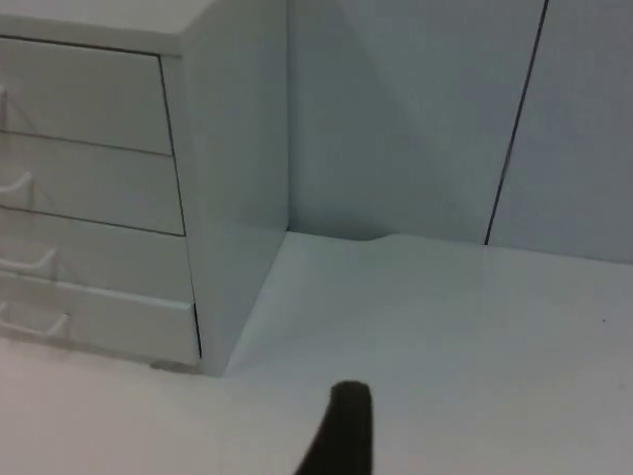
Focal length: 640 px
Would you say the point at column 318, row 117 lies more than 50 in from where the camera is? Answer yes or no. -> No
Is the point at column 222, row 119 further back in the scene than the point at column 269, row 236? Answer yes or no. -> No
Which of these is closer to the viewer: the point at column 419, row 460 or the point at column 147, row 39? Reply in plain English. -> Between the point at column 419, row 460 and the point at column 147, row 39, the one closer to the camera is the point at column 147, row 39.
Work out how far the point at column 572, row 151 is from the camera's viewpoint. Measure in inches. Roughly is fine. Reply in plain English. -> Along the camera's viewing axis, the point at column 572, row 151 is 28 in out.
What depth would a depth sensor at the camera report for the point at column 620, row 184, in inches? Roughly is fine. Reply in plain English. -> In camera coordinates, the point at column 620, row 184 has a depth of 28 in.
How far is it from the point at column 419, row 460 over to the point at column 147, row 39, in inches? Roughly is fine. Reply in plain English. -> The point at column 147, row 39 lies at a distance from the point at column 419, row 460 of about 16 in.
